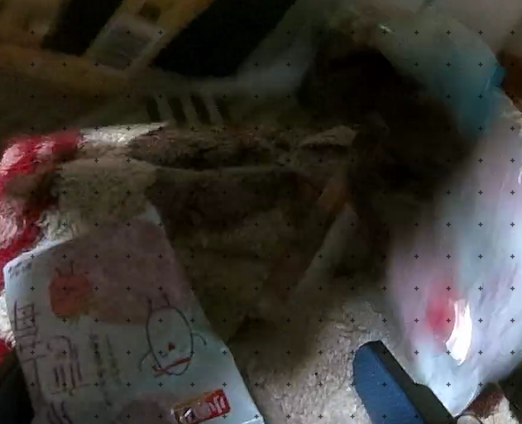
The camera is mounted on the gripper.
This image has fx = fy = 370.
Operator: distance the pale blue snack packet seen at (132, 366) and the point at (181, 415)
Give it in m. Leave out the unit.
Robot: 0.018
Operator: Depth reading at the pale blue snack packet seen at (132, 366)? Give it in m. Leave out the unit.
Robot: 0.081
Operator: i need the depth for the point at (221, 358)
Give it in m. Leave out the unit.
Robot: 0.083
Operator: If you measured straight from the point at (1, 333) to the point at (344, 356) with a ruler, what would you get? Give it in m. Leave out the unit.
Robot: 0.112
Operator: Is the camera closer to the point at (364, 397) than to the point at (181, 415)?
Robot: no
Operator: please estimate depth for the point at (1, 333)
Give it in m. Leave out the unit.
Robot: 0.093
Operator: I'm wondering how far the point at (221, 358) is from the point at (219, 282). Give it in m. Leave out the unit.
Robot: 0.034
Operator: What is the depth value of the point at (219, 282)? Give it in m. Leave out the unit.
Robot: 0.115
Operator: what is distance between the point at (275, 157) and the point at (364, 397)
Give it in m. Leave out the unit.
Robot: 0.105
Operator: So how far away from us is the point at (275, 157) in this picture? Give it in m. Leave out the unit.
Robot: 0.162
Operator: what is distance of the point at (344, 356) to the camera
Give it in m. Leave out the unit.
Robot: 0.107
